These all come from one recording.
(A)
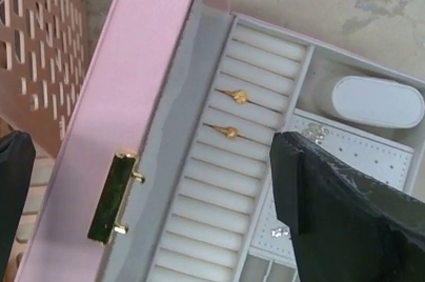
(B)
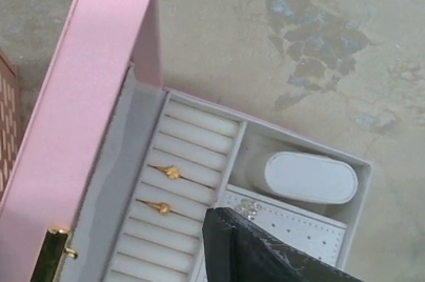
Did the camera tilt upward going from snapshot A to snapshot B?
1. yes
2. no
1
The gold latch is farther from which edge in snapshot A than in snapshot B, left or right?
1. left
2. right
1
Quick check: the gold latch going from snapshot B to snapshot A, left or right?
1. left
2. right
2
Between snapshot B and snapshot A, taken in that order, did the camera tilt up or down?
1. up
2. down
2
